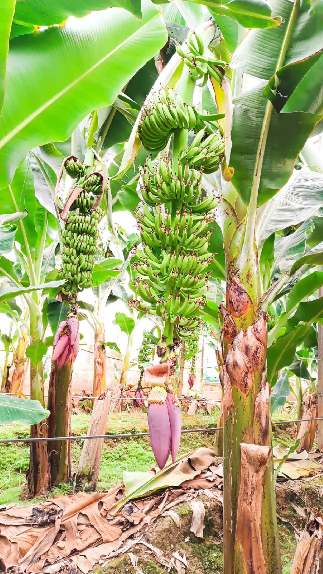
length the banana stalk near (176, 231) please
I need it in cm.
about 163 cm
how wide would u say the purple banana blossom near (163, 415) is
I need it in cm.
about 10 cm
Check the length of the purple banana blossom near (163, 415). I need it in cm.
about 32 cm
